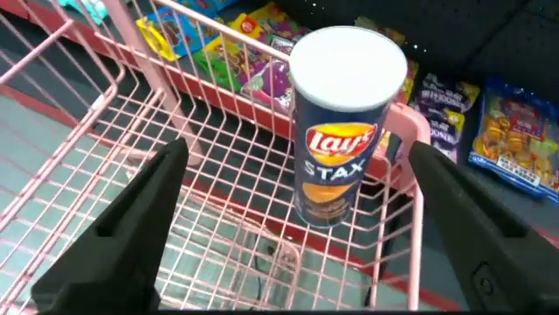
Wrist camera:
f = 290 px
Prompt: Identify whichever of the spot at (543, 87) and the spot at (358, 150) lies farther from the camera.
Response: The spot at (543, 87)

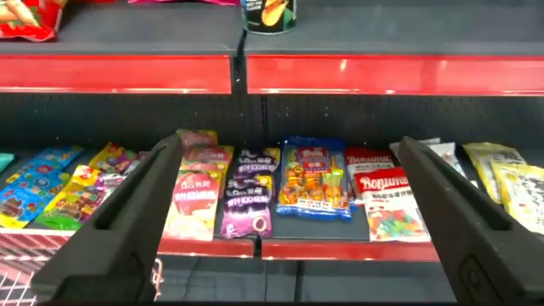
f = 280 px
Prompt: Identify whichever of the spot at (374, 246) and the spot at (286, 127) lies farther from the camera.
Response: The spot at (286, 127)

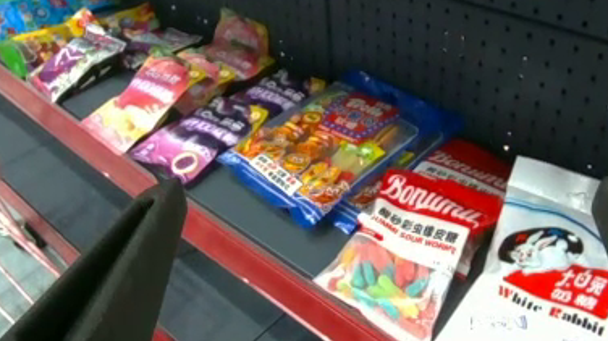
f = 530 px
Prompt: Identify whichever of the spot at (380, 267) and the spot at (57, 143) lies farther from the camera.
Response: The spot at (57, 143)

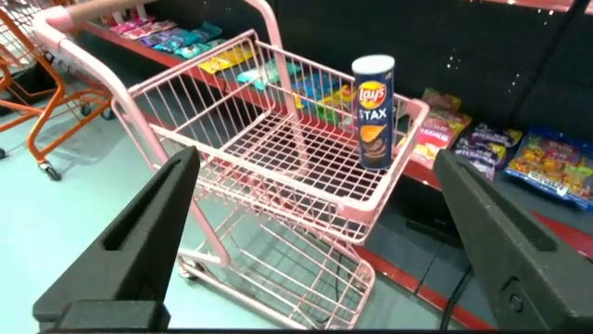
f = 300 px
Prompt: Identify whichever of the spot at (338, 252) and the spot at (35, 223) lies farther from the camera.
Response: The spot at (35, 223)

